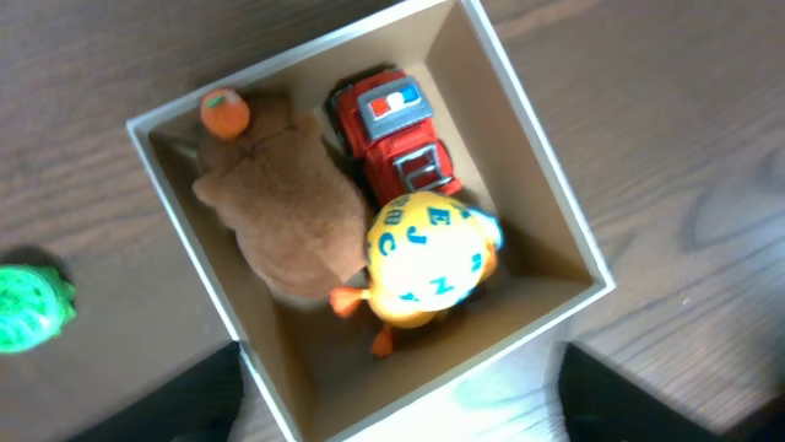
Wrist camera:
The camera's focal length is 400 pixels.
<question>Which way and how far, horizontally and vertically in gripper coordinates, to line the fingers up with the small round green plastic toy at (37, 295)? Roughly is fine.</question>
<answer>Left by 22 cm and down by 8 cm</answer>
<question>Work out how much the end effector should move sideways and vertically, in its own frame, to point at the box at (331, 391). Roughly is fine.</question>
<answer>Left by 4 cm and down by 15 cm</answer>
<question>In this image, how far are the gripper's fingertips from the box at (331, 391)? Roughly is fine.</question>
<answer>Roughly 19 cm</answer>
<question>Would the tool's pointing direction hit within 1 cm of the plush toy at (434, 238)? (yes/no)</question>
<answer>No</answer>
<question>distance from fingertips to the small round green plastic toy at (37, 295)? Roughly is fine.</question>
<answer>Roughly 27 cm</answer>
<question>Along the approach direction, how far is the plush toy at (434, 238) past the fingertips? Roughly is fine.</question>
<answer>Roughly 10 cm</answer>
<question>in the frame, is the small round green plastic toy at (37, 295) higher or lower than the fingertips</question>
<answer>Higher</answer>
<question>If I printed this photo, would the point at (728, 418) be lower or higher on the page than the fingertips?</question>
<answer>Lower</answer>
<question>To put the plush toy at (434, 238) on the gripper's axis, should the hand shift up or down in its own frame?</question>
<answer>Down</answer>
